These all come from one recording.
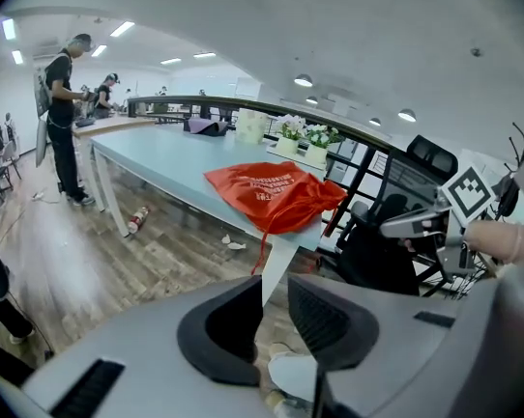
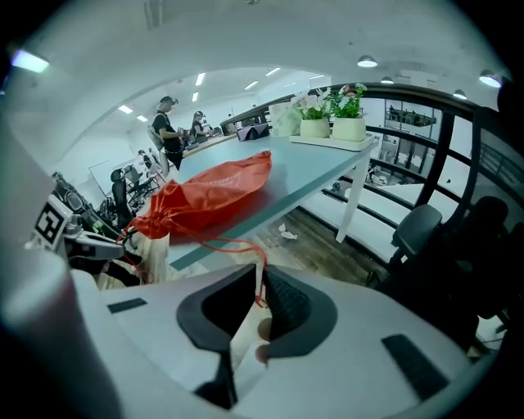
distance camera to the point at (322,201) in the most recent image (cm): 114
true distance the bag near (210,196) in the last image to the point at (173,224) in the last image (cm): 6
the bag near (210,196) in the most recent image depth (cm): 13
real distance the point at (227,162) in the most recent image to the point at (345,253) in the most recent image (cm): 95
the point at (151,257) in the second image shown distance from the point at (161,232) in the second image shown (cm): 162
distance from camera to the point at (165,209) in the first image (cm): 125
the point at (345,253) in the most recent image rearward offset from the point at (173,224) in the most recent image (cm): 62
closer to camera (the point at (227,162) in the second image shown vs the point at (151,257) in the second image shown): point at (227,162) in the second image shown
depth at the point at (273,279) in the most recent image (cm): 9
